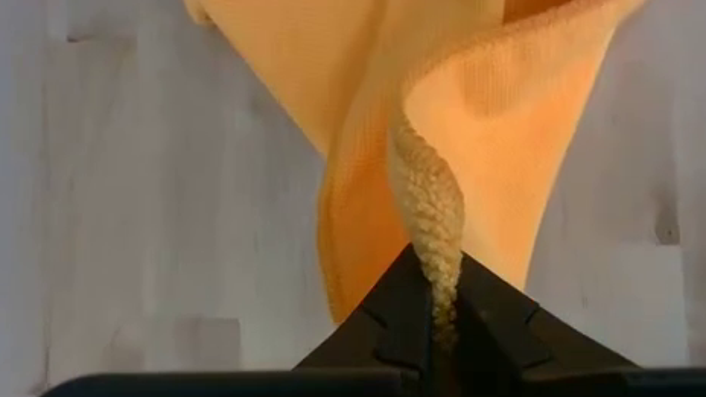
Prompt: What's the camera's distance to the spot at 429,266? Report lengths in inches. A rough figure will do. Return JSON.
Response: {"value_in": 3}

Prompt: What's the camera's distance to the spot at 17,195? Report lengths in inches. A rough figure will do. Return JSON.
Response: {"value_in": 9}

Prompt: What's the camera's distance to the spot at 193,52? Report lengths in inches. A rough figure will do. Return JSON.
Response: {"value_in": 9}

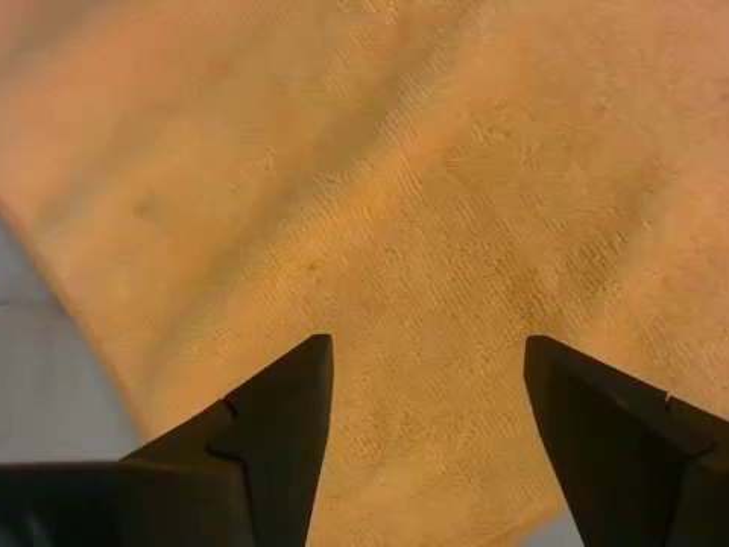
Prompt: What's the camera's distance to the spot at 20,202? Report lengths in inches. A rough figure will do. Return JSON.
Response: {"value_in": 7}

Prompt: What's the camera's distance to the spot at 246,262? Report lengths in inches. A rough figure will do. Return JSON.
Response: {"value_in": 7}

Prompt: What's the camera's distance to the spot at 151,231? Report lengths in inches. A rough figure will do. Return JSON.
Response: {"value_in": 7}

